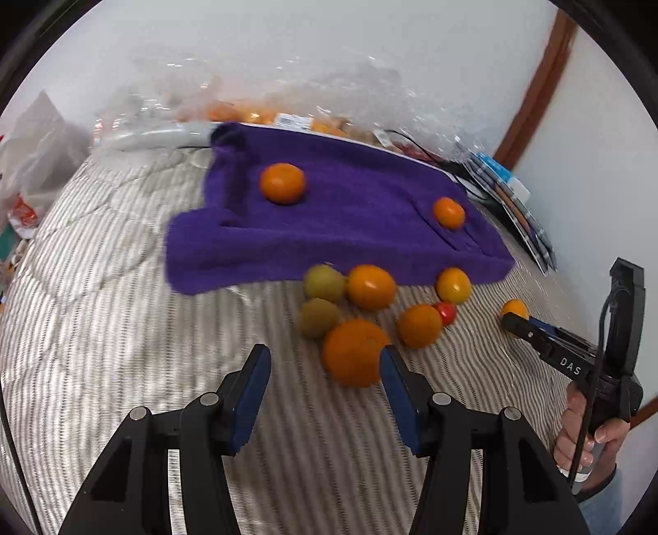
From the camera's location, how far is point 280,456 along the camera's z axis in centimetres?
10.8

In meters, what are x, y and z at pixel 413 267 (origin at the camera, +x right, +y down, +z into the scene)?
(0.071, -0.014, 0.197)

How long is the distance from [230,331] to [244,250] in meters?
0.051

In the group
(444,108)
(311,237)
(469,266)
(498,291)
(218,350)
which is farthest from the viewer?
(444,108)

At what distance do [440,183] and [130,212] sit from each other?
0.413m

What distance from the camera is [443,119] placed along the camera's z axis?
1.342ft

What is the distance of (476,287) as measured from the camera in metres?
0.252

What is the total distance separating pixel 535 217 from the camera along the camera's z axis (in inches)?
20.60

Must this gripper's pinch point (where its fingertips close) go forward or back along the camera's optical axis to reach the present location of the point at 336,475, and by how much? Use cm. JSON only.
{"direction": "back", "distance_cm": 2.3}

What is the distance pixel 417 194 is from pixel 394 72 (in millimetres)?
304

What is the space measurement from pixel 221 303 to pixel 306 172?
0.641 ft

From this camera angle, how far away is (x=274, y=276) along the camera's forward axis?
6.82 inches

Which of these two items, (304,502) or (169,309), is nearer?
(304,502)

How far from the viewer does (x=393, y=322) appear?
0.187 meters

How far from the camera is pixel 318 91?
1.149 feet

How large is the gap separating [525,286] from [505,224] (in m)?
0.208

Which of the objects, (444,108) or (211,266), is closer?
(211,266)

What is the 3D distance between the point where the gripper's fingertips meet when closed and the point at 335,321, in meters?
0.027

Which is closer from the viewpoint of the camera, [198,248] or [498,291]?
[198,248]

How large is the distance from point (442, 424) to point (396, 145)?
49.2 cm

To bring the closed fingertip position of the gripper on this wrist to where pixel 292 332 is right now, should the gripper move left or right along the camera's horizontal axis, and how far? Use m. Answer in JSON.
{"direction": "left", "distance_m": 0.021}

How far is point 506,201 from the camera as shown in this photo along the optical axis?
380 millimetres

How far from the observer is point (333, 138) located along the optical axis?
298 mm

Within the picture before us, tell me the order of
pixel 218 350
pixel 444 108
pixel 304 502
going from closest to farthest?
pixel 304 502 → pixel 218 350 → pixel 444 108

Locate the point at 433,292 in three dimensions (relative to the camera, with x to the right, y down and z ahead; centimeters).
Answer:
(10.0, 0.7, 22.1)

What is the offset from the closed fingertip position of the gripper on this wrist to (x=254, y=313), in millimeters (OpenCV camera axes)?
(-46, -16, 28)

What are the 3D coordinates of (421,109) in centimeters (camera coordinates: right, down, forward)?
(19.6, -35.6, 39.6)
